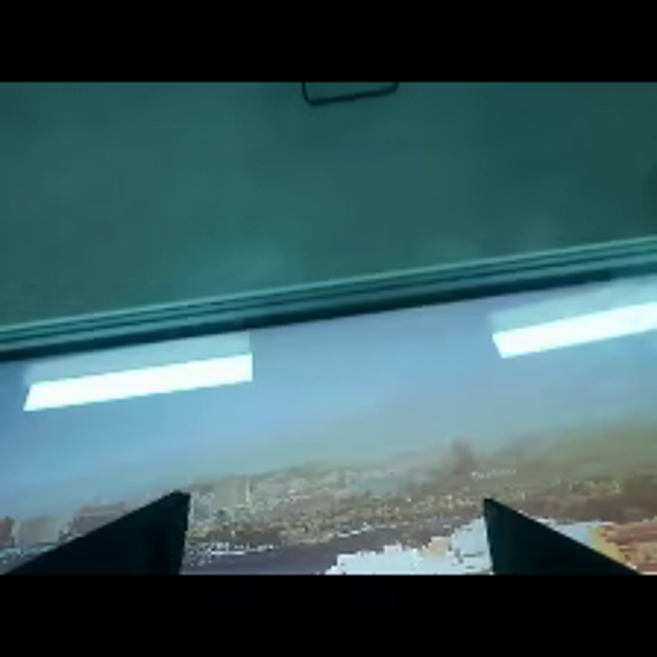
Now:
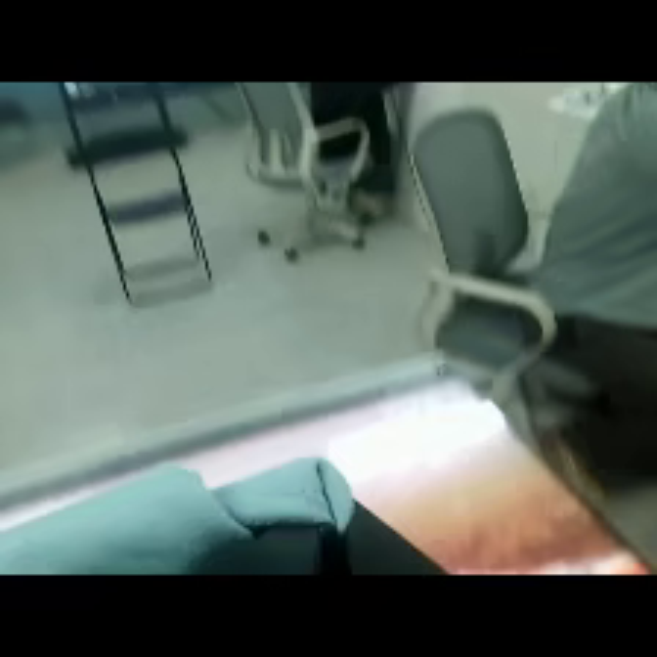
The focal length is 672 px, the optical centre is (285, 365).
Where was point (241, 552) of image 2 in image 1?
on the gripper
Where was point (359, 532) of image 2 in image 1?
on the gripper
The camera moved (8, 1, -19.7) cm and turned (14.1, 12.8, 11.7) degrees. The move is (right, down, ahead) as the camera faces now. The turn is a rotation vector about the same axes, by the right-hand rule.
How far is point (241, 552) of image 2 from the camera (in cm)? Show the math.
Same point in image 1: it moves with the camera, so can't triangulate
Estimated depth ≈ 12.3 cm
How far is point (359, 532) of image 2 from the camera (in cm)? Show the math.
Same point in image 1: it moves with the camera, so can't triangulate
Estimated depth ≈ 13.5 cm
